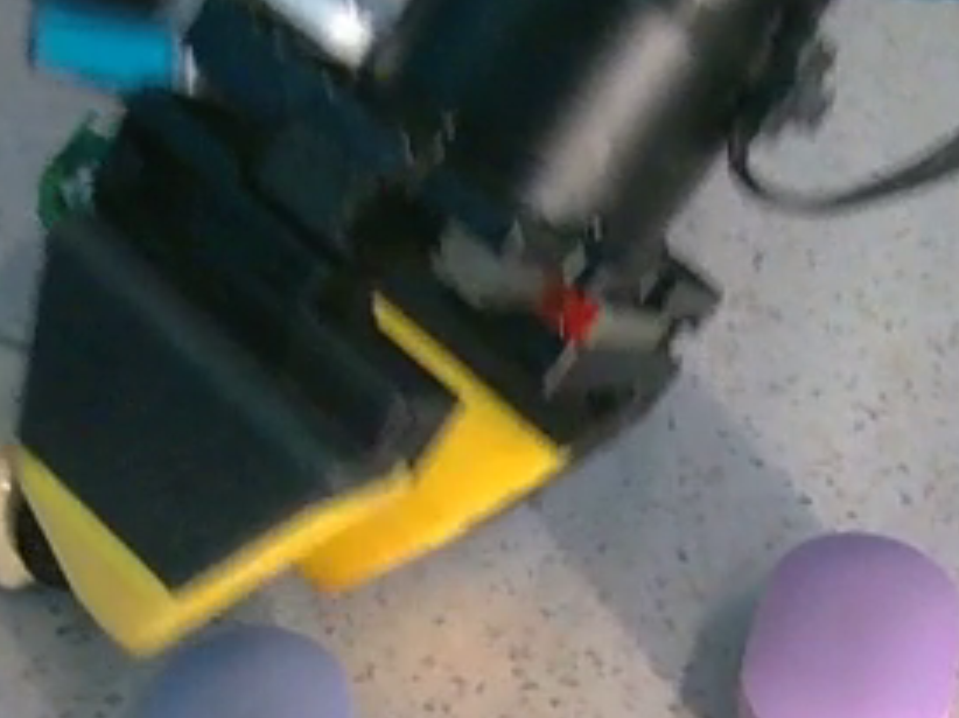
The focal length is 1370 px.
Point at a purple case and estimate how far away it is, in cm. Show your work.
Position in the image: (852, 674)
Endpoints: (745, 656), (958, 699)
Apparent span = sqrt((958 - 745)**2 + (699 - 656)**2) = 217 px
True span ~ 4.0 cm
Distance = focal length * true span / apparent span = 1370 * 4.0 / 217 = 25.3 cm
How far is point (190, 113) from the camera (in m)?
0.197
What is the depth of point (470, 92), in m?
0.200
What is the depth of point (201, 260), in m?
0.196
